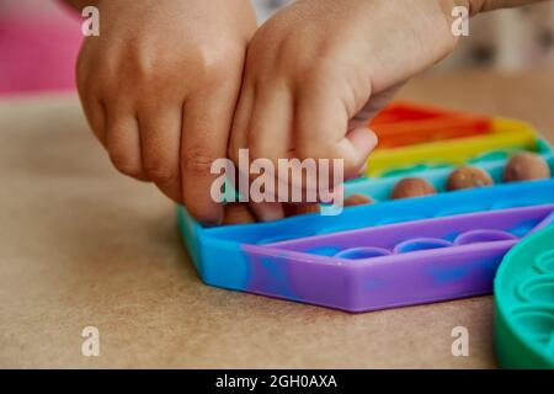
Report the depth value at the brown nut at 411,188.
410 millimetres from the camera.
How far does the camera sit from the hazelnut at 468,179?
Roughly 415 millimetres.
